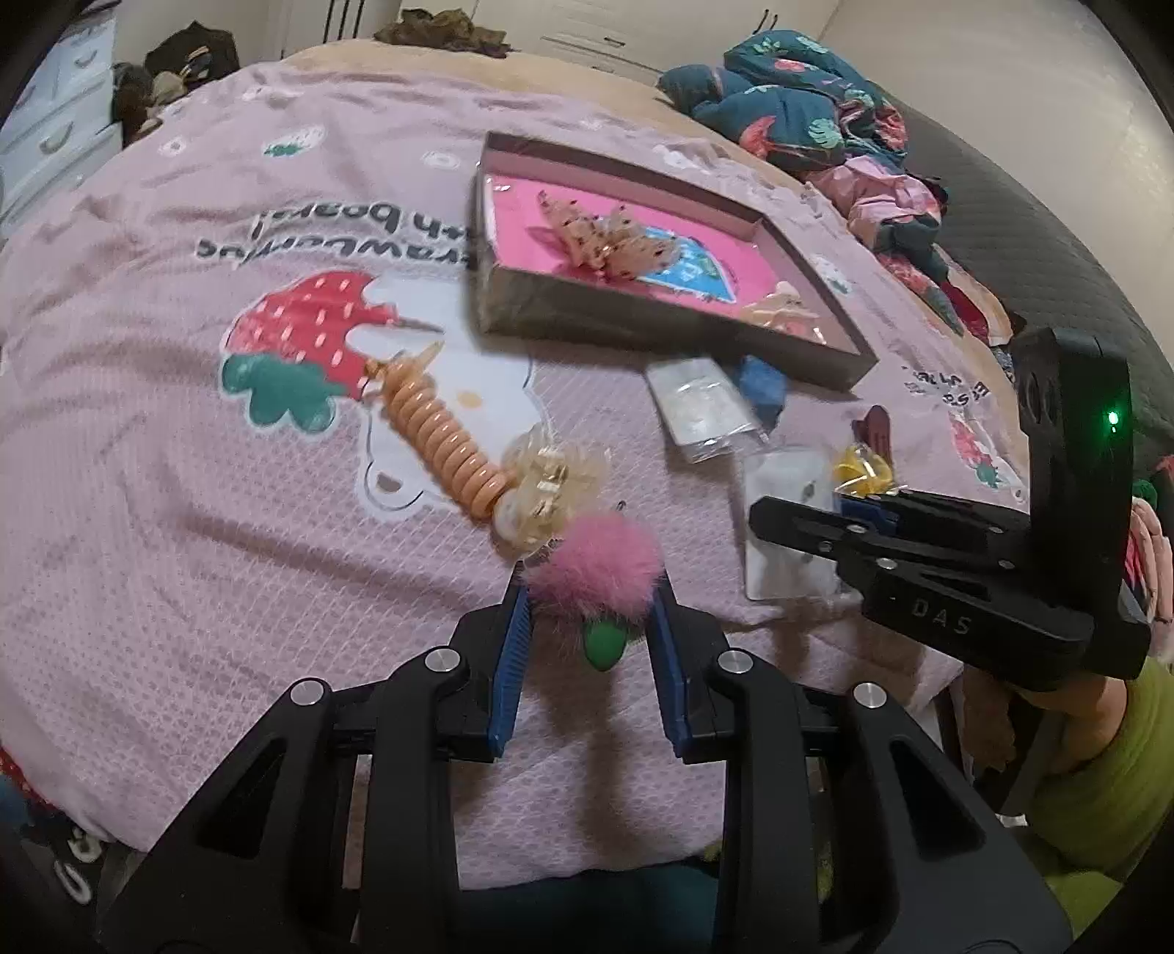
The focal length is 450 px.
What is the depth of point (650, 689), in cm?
14.3
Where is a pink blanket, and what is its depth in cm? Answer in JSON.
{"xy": [218, 528], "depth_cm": 11.4}
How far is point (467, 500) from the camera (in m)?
0.15
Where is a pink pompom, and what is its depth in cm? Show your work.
Position in the image: (605, 564)
Edges: (558, 546), (652, 592)
Size in pixels = sqrt((652 - 558)^2 + (592 - 546)^2) = 105 px
Real size ≈ 2.4 cm
Distance from the camera = focal length * real size / size in pixels = 450 * 2.4 / 105 = 10.3 cm
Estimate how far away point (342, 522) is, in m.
0.13
